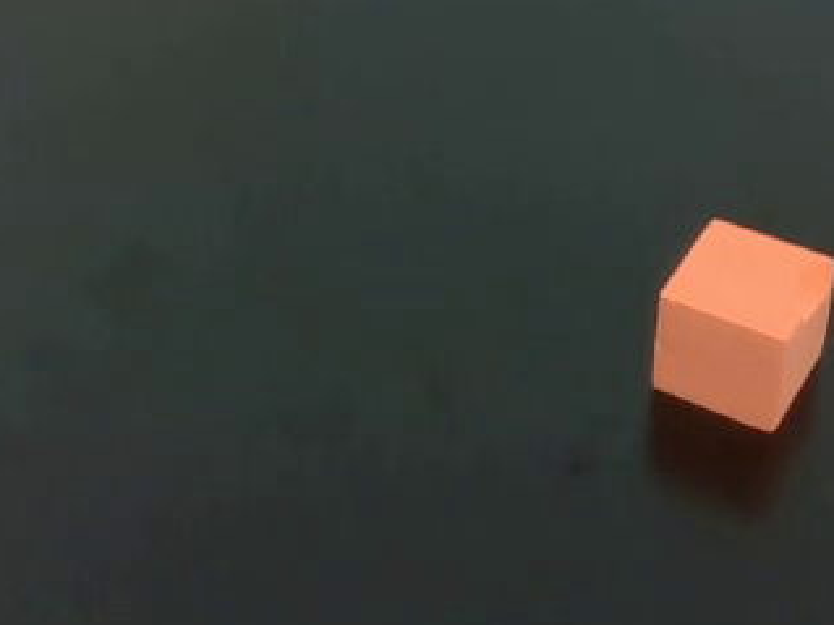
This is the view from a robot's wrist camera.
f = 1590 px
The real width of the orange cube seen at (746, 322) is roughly 4.8 cm.
